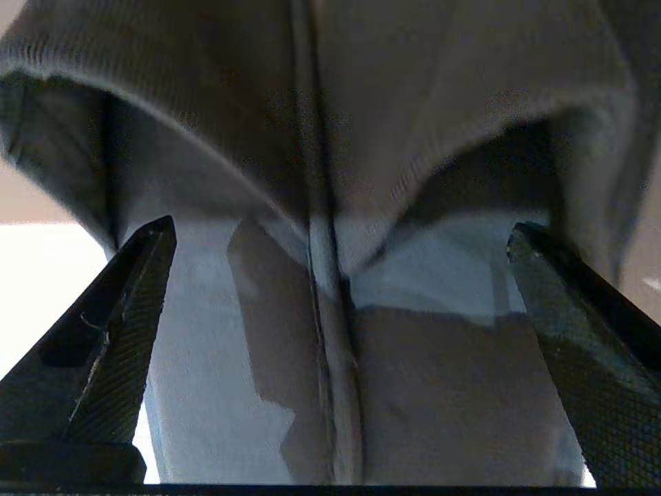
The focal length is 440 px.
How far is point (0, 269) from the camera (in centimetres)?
18.5

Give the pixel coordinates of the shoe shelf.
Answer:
(308, 120)

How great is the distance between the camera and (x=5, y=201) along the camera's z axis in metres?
0.19

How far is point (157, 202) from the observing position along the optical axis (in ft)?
0.46

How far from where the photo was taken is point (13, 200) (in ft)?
0.61

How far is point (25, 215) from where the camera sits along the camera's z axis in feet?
0.60

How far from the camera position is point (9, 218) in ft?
0.61

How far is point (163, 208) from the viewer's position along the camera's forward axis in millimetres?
142

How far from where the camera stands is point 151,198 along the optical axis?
14.0 centimetres

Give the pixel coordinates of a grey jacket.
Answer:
[432,386]
